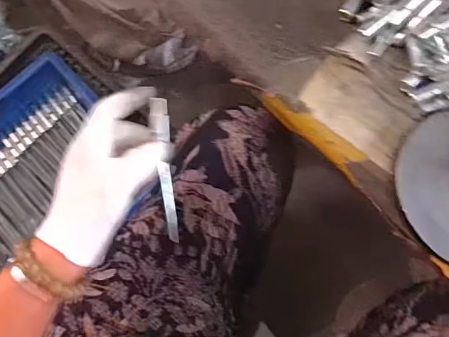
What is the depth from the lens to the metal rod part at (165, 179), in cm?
37.4
